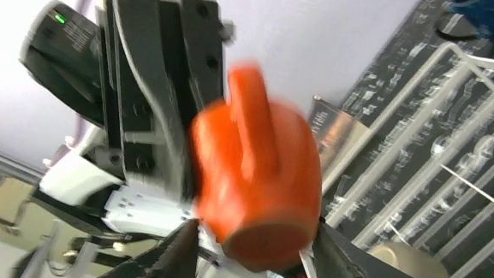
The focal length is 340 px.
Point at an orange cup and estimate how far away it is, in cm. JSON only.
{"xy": [255, 157], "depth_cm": 11.4}
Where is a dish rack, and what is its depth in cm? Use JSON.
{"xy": [465, 164], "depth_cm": 38.4}
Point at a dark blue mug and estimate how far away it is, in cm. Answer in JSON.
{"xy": [493, 2], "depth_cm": 37.0}
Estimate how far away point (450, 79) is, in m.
0.314
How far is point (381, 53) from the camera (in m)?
0.667
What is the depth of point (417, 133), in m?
0.474
